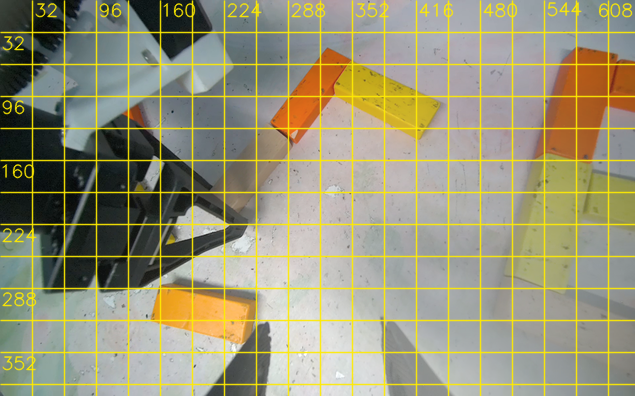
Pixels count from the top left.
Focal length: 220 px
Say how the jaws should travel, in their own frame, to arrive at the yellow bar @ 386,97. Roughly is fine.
Right by 6 cm, up by 8 cm, forward by 15 cm
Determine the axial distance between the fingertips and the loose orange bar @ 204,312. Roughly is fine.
7 cm
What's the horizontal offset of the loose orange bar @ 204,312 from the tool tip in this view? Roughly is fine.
Left by 10 cm
